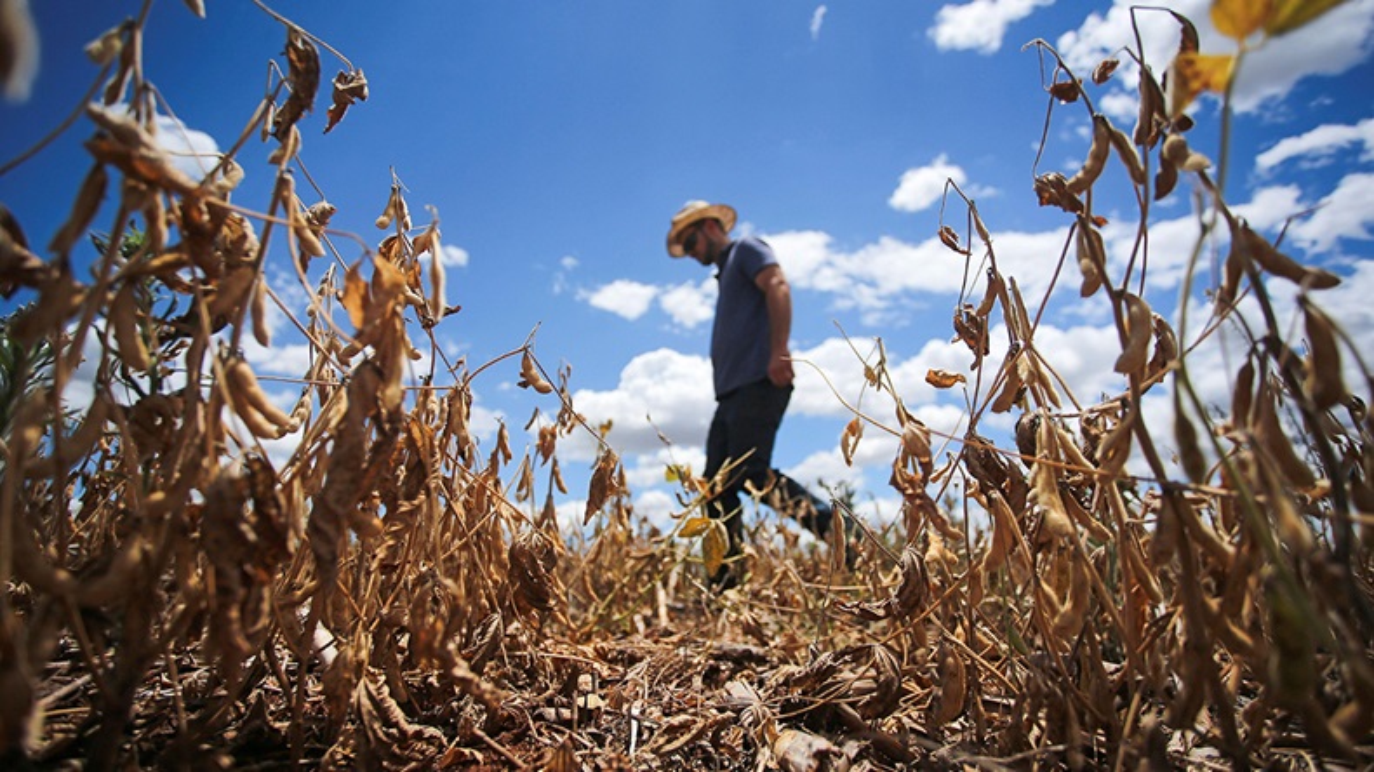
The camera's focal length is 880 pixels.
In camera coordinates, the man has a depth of 398 cm.
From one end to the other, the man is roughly 171 cm.
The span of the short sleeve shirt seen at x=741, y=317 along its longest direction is 72 cm.
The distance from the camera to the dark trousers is 379 cm.
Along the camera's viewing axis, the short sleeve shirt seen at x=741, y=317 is 411 cm out.
